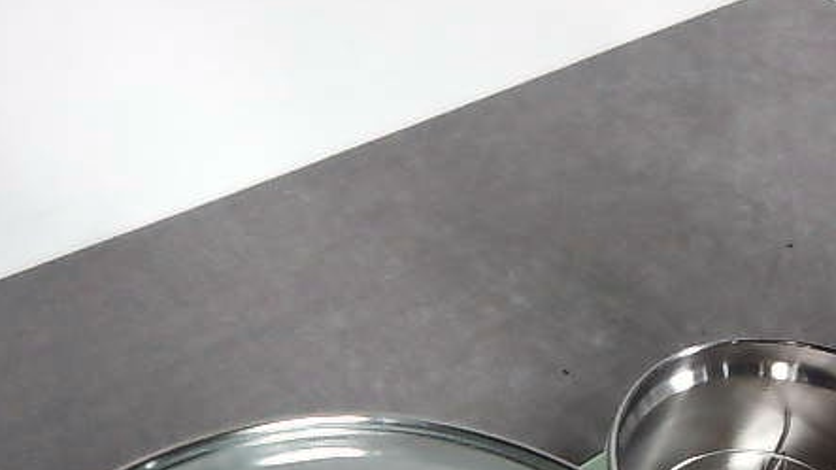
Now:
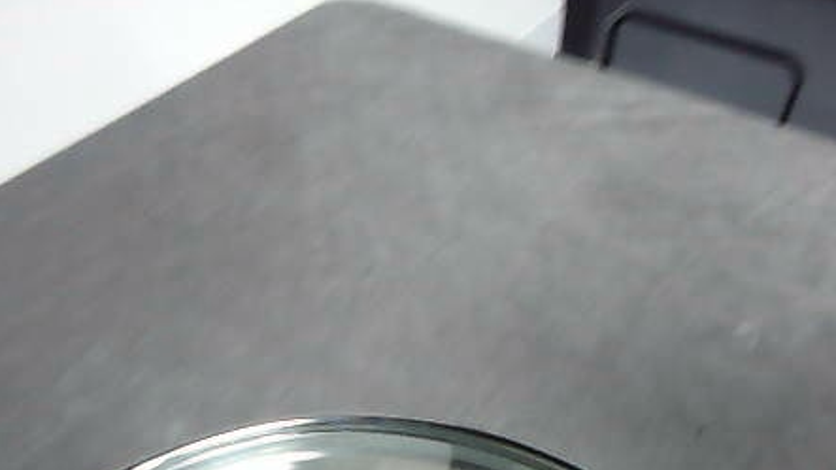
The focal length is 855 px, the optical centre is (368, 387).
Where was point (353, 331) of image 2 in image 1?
[770, 295]
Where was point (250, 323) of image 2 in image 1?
[672, 266]
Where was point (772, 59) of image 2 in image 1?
out of view
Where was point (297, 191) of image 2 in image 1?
[726, 160]
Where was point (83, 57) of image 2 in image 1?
[561, 6]
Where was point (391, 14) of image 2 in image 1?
out of view
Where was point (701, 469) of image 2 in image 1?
out of view
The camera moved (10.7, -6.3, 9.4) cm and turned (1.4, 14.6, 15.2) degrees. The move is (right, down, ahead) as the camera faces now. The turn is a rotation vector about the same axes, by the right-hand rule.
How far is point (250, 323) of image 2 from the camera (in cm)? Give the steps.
In image 1: (672, 266)
Lens distortion: small
With the camera's turn undone = (672, 266) rotated by (-1.4, -14.6, -15.2) degrees = (407, 249)
Parallax in x = 407 - 250 = 157 px
Pixels from centre = 407 - 368 = 39 px
Depth = (focal length * move right - pixels from centre * move ahead) / parallax = (855 * 10.7 - 39 * 9.4) / 157 = (9148.5 - 366.6) / 157 = 8781.9 / 157 = 55.9 cm
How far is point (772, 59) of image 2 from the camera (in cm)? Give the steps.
In image 1: out of view, so can't triangulate
Estimated depth ≈ 152.0 cm
